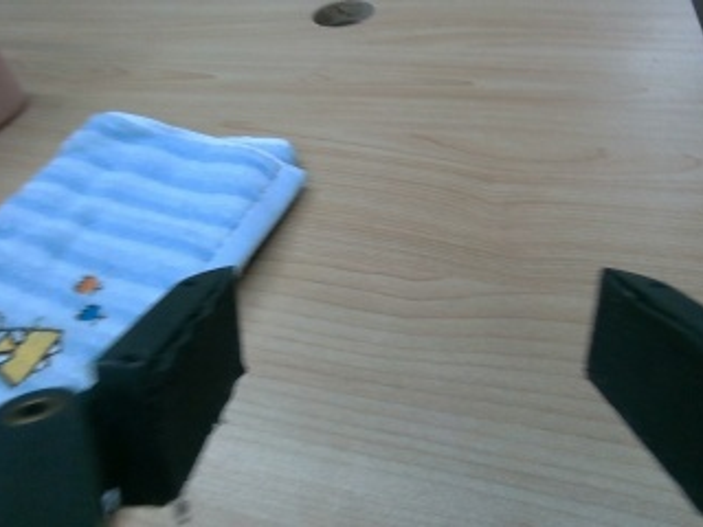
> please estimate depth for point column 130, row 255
20.2 cm.
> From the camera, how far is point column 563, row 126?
24.7 cm.
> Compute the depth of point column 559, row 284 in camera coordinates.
18.3 cm.
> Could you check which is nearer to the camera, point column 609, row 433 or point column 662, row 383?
Point column 662, row 383.
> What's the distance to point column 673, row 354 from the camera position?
7.0 cm.
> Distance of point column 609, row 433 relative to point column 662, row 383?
8.6 cm.
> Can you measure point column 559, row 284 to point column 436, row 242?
5.3 cm.
